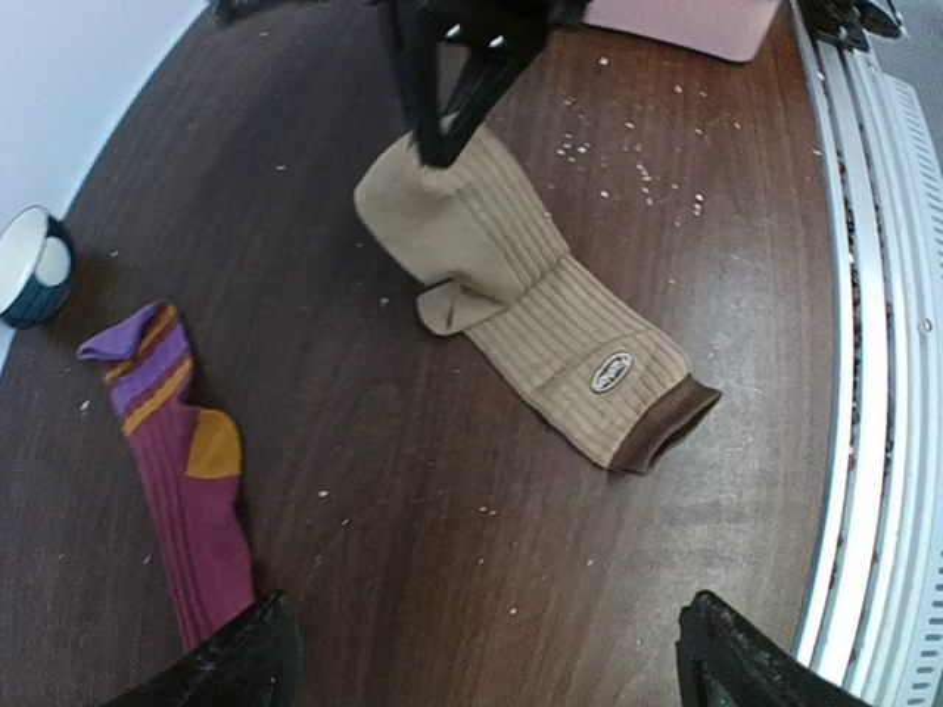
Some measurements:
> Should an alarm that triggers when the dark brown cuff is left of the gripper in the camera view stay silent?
yes
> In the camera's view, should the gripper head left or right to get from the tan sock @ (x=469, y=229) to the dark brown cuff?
right
